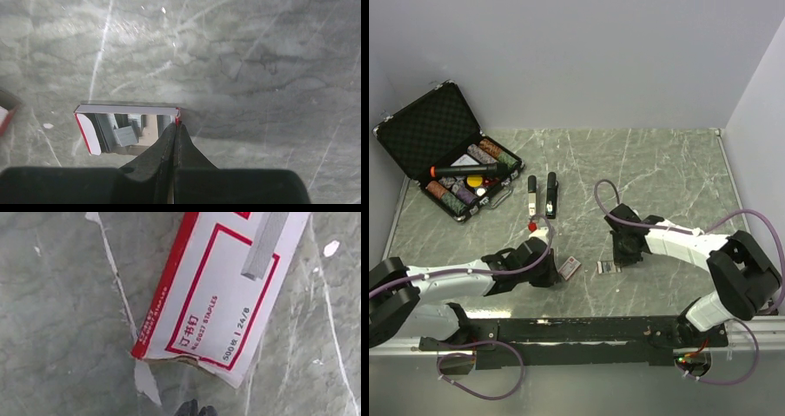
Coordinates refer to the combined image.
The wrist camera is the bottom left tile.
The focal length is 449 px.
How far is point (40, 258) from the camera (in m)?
0.126
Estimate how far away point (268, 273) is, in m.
0.150
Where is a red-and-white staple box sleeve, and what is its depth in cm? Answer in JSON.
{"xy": [221, 289], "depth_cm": 14.3}
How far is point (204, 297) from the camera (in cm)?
14.1
